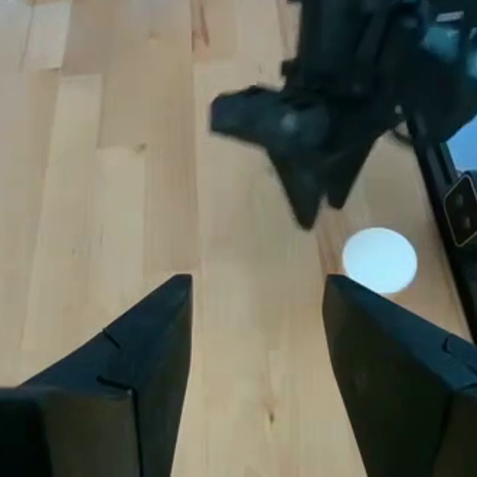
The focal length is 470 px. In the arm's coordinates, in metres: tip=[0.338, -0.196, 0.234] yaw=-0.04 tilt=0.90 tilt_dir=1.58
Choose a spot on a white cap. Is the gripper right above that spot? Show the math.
White cap: at (378, 254)
Spot straight below the gripper: (254, 436)
Offset right in the picture ≈ 0.104 m
Offset up in the picture ≈ 0.128 m
Picture right, in the arm's axes = (cos(yaw), sin(yaw)) = (cos(-0.04), sin(-0.04)) = (0.999, -0.040)
Picture up, in the arm's axes = (-sin(yaw), cos(yaw)) = (0.040, 0.999)
Move = offset right * picture right + offset up * picture up = 0.104 * (0.999, -0.040) + 0.128 * (0.040, 0.999) = (0.109, 0.124) m
New position = tip + move = (0.338, -0.196) + (0.109, 0.124) = (0.447, -0.072) m
Distance to move = sqrt(0.109^2 + 0.124^2) = 0.165 m
Lined up (within 0.02 m)? 0.165 >= 0.02, so no
